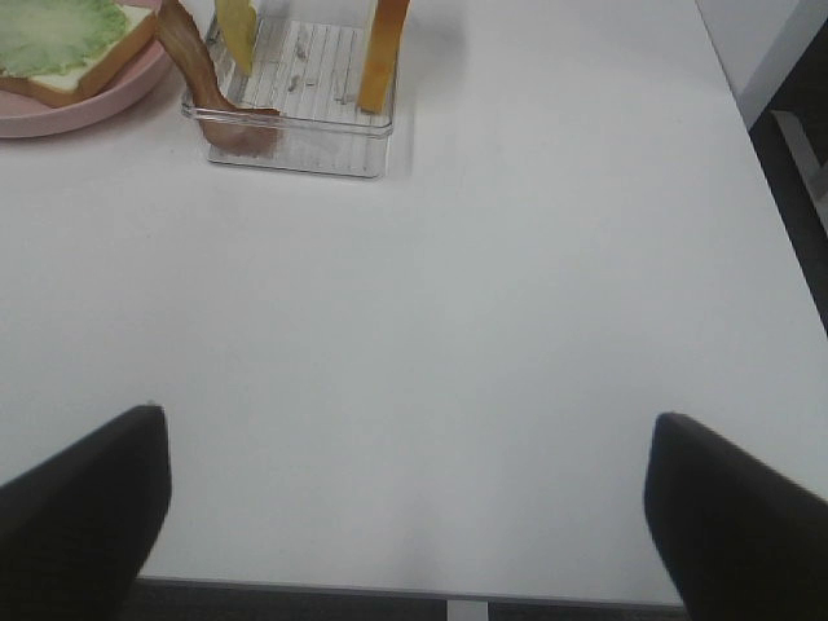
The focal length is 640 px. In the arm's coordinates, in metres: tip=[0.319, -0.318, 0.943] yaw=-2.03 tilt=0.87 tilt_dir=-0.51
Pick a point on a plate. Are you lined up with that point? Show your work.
Plate: at (79, 114)
Going straight down, the gripper lands at: (380, 571)
Offset right in the picture ≈ -0.199 m
Offset up in the picture ≈ 0.274 m
Picture right, in the arm's axes = (cos(yaw), sin(yaw)) = (cos(-2.03), sin(-2.03)) = (-0.443, -0.896)
Picture up, in the arm's axes = (-sin(yaw), cos(yaw)) = (0.896, -0.443)
Move = offset right × picture right + offset up × picture up = -0.199 × (-0.443, -0.896) + 0.274 × (0.896, -0.443) = (0.334, 0.057) m
New position = tip + move = (0.319, -0.318) + (0.334, 0.057) = (0.653, -0.261) m
Distance to move = √(0.334² + 0.057²) = 0.339 m
Lined up (within 0.02 m)? 0.339 ≥ 0.02, so no
